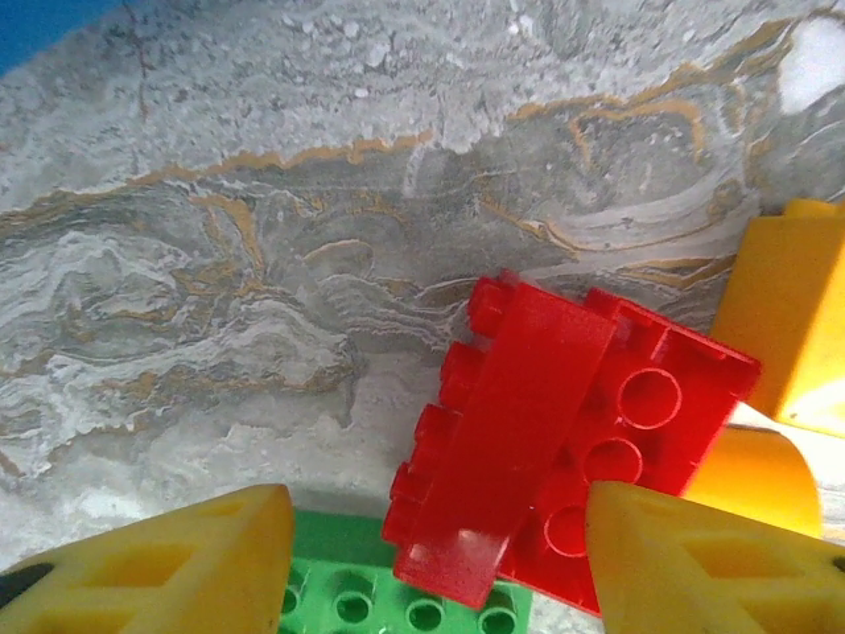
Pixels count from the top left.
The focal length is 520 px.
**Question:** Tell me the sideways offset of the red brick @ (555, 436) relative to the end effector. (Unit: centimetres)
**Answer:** Right: 2.2 cm.

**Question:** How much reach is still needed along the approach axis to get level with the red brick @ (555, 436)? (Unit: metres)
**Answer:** 0.008 m.

